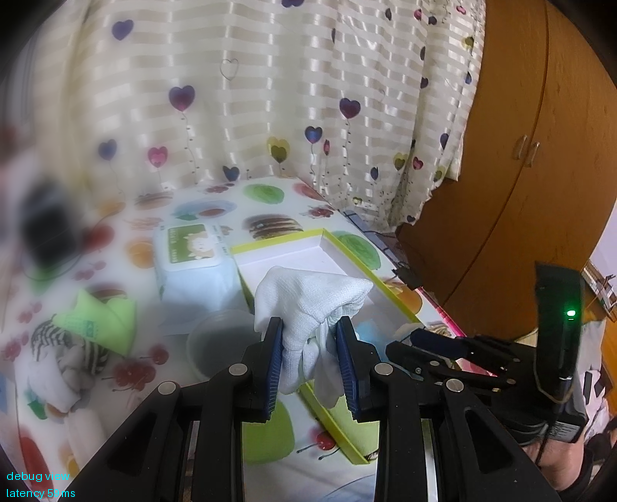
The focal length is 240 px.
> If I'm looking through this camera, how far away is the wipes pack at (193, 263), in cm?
Approximately 21.2 centimetres
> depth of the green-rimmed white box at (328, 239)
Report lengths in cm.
Approximately 36.2 centimetres
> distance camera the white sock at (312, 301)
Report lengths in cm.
Approximately 10.4 centimetres
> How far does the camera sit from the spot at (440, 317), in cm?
Approximately 30.8 centimetres
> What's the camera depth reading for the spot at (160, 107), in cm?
Approximately 36.1 centimetres
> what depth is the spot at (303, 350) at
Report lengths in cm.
Approximately 10.2 centimetres
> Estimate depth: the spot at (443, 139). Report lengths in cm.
Approximately 66.8 centimetres
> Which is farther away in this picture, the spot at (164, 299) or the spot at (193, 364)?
The spot at (164, 299)
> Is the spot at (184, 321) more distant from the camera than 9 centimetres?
Yes
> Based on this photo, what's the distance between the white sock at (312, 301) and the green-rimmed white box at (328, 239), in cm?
Approximately 26.4 centimetres
